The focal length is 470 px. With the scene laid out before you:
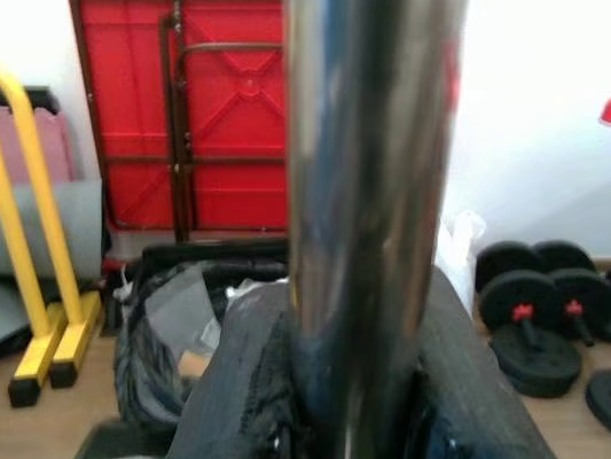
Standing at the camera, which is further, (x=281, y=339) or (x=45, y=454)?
(x=45, y=454)

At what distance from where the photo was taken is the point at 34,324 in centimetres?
111.8

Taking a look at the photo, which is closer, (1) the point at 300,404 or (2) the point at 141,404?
(1) the point at 300,404

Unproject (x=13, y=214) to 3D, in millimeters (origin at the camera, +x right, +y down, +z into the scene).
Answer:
(-649, -34, 1002)

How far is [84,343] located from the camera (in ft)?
3.869

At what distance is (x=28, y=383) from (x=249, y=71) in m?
0.887

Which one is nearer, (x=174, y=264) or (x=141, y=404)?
(x=141, y=404)

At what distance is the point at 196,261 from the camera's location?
1.036 meters

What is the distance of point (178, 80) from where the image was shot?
113.5 centimetres

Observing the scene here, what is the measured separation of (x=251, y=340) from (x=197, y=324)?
955mm

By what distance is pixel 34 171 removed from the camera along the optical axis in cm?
99.8

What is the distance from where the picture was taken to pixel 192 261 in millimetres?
1035

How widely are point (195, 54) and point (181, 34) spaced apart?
54 millimetres

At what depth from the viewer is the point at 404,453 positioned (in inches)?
2.70

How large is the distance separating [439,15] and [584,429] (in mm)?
1189

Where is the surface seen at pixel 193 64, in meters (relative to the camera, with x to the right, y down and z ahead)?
(-0.280, -0.410, 1.133)

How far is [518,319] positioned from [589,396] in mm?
209

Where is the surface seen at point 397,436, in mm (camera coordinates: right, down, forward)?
(13, 29, 67)

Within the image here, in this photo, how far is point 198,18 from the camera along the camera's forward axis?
3.584 ft

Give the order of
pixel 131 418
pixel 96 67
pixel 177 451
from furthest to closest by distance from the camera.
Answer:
1. pixel 96 67
2. pixel 131 418
3. pixel 177 451

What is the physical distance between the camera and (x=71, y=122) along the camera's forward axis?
124.7cm

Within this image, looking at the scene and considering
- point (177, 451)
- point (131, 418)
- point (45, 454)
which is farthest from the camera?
point (45, 454)

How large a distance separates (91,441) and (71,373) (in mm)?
200
